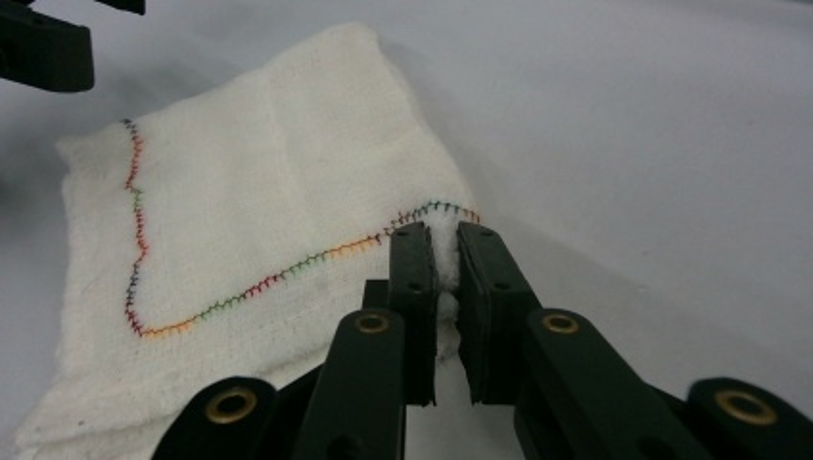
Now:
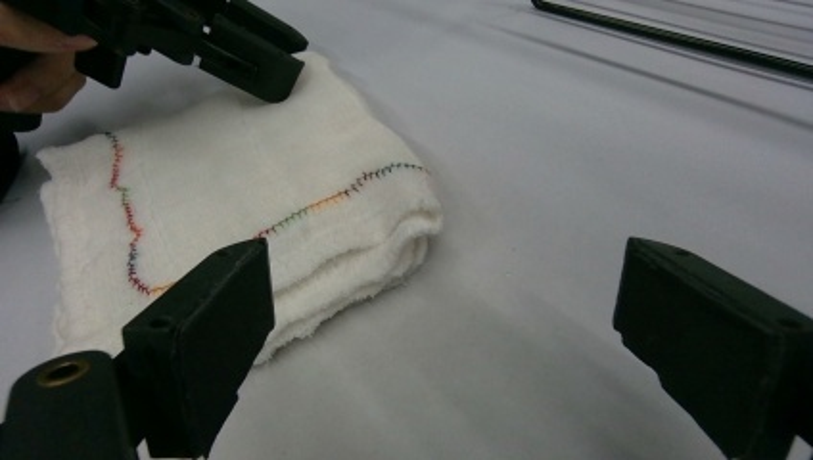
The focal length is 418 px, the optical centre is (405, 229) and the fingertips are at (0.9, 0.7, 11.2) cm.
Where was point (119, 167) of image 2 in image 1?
[137, 164]
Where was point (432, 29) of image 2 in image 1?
out of view
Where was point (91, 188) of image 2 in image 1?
[108, 185]
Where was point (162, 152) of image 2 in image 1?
[179, 149]
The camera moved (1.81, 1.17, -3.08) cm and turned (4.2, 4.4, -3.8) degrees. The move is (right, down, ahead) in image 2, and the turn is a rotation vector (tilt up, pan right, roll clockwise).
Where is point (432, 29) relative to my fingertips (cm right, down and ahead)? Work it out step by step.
Match in image 1: out of view, so can't triangulate
Depth by eye ≈ 23.0 cm
Right of the camera = (x − centre x) × depth / focal length = (432 − 405) × 23.0 / 418 = 1.5 cm
Down from the camera = (y − centre y) × depth / focal length = (29 − 229) × 23.0 / 418 = -11.0 cm
Offset = (right, down, depth) − fingertips = (1.5, -11.0, 23.0) − (0.9, 0.7, 11.2) = (0.6, -11.7, 11.8) cm
Between the fingers? no
